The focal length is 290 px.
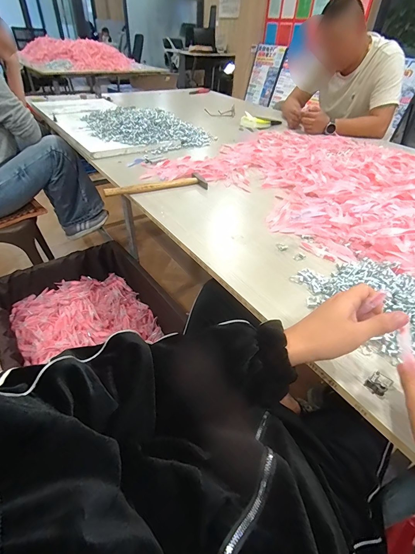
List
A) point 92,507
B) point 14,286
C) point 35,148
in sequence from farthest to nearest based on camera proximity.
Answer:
point 35,148, point 14,286, point 92,507

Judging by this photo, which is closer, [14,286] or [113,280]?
[14,286]

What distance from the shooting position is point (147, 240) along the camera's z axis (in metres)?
1.860

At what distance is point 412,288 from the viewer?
474 mm

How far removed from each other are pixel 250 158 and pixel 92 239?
1076 millimetres

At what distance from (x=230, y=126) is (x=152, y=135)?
58.4 centimetres

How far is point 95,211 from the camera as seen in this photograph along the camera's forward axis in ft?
4.583

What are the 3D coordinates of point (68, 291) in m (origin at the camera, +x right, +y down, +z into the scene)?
(-0.519, 0.054, 1.094)

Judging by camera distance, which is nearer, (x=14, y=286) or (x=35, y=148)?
(x=14, y=286)

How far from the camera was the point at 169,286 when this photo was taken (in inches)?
60.79

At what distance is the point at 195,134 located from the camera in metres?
1.123

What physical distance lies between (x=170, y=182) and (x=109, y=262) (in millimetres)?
517

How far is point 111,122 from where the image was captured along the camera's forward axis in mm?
1081

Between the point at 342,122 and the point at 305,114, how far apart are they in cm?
17.6

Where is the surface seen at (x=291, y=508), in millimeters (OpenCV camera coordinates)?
(79, 217, 277)

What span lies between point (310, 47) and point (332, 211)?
1337mm

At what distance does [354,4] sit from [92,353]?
163.4cm

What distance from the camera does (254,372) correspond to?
12.73 inches

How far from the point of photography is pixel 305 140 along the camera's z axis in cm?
114.4

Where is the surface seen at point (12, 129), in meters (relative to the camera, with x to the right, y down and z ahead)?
(-0.721, -0.543, 1.084)

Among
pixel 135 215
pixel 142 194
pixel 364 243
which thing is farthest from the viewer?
pixel 135 215

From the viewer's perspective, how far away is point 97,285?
3.780 feet

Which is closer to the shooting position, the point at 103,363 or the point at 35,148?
the point at 103,363
